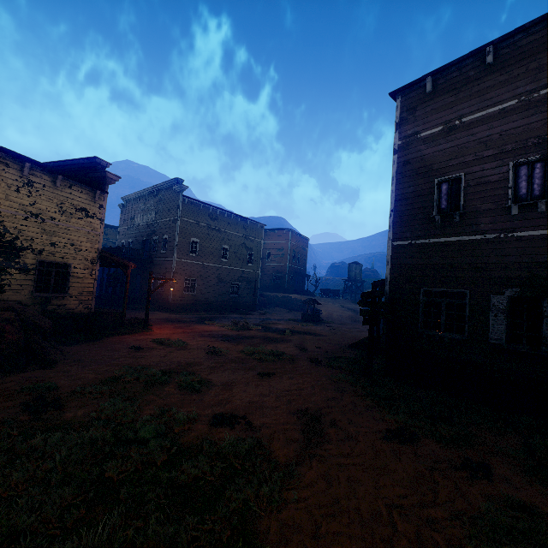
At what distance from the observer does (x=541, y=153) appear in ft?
24.9

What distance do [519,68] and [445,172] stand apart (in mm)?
3256

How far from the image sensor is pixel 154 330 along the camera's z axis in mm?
15641

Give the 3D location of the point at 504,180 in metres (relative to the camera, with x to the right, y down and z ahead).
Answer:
(6.87, -2.79, 8.16)

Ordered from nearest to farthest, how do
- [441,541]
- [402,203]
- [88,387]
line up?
1. [441,541]
2. [88,387]
3. [402,203]

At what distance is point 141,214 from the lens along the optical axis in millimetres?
31266

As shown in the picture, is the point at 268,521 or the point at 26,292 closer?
the point at 268,521

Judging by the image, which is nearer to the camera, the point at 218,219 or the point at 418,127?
the point at 418,127

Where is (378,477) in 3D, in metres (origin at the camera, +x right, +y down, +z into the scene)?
(1.68, 3.25, 4.38)

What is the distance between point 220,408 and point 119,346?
7.21 metres

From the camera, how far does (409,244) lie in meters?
10.1

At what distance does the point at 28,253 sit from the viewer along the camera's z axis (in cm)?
1110

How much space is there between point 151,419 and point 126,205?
114 ft

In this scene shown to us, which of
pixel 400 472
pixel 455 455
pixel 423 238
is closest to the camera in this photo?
pixel 400 472

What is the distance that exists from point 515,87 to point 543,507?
10.4 m

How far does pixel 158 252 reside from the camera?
27906 millimetres

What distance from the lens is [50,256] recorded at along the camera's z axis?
11852 mm

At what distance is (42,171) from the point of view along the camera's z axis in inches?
448

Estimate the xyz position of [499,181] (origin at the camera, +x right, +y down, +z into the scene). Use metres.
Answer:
(6.79, -2.77, 8.24)

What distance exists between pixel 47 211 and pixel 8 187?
1488 mm

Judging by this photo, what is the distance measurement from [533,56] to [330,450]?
11.9m

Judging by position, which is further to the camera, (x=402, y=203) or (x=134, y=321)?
(x=134, y=321)

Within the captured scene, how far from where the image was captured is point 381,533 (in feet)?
11.0
